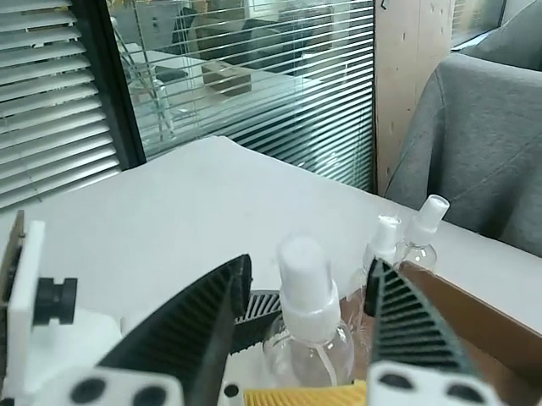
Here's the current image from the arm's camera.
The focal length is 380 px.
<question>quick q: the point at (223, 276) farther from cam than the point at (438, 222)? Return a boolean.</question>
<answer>false</answer>
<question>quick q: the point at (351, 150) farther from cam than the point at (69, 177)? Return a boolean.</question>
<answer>true</answer>
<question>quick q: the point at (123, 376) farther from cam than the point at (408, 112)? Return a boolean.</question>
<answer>false</answer>
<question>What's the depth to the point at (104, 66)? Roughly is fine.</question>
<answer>67 centimetres</answer>
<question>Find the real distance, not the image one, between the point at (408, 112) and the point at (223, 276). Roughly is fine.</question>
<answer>145 centimetres</answer>
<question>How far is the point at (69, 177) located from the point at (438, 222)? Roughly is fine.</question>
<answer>63 centimetres</answer>
